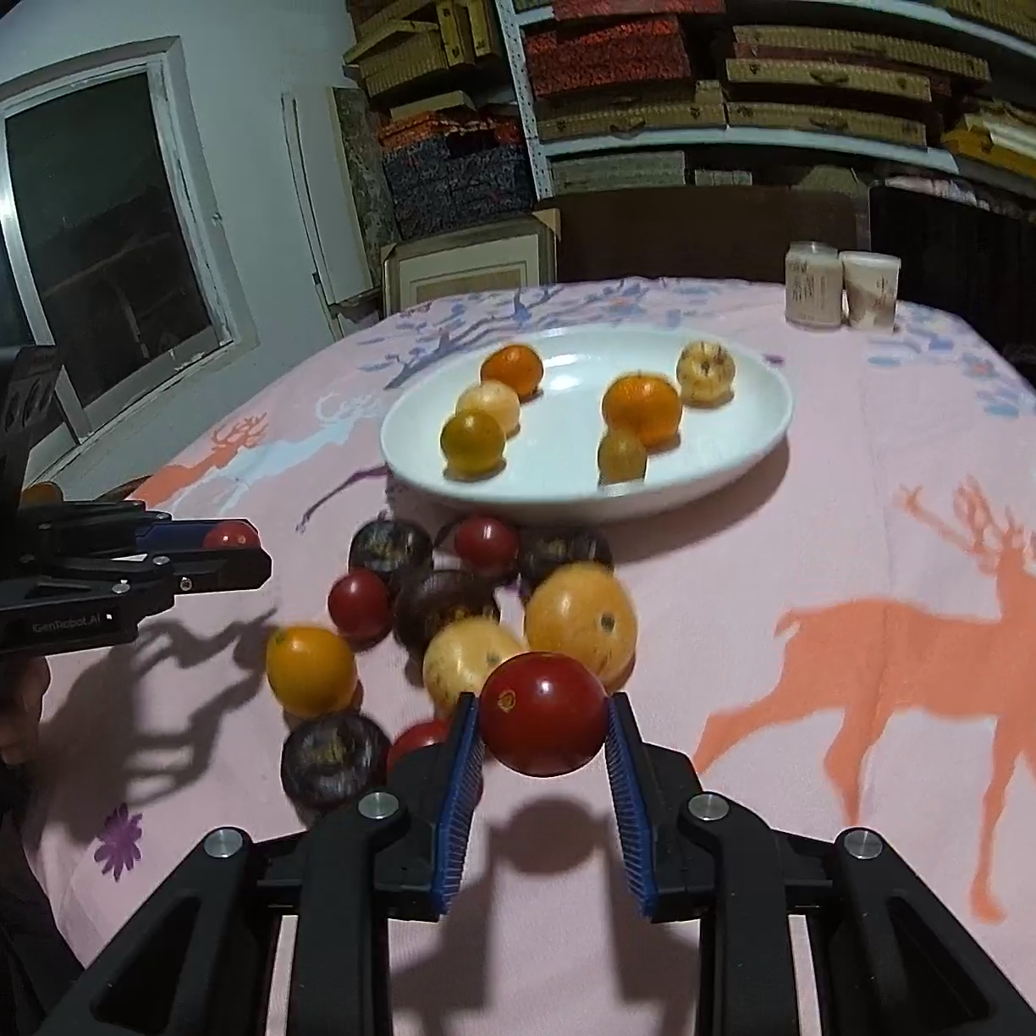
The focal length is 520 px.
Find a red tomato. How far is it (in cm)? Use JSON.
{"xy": [543, 708], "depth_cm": 10.7}
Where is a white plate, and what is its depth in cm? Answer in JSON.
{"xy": [558, 441], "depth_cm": 32.1}
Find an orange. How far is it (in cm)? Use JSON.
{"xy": [309, 663], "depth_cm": 17.7}
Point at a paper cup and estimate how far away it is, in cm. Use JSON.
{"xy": [868, 272], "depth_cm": 39.7}
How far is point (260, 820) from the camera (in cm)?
16.0
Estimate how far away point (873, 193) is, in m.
0.785
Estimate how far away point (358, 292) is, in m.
1.541
